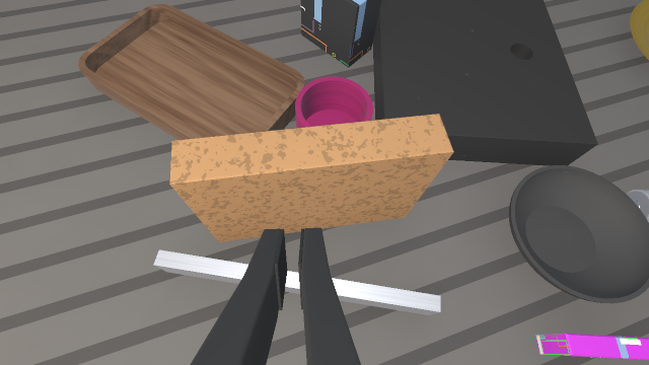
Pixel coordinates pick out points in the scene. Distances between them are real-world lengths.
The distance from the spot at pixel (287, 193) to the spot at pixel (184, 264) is 8.9 centimeters.
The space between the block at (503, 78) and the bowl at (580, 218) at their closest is 1.5 centimeters.
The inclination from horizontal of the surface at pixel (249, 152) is 0 degrees.
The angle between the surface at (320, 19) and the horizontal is 90 degrees.
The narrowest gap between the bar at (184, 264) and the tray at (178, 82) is 7.7 centimeters.
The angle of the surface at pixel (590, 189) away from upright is 37 degrees.
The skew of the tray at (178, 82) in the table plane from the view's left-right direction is 32 degrees.
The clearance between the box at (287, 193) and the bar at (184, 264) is 1.6 centimeters.
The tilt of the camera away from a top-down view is 26 degrees.
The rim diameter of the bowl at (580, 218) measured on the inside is 9.6 centimeters.
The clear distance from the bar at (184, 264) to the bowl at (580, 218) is 6.7 centimeters.
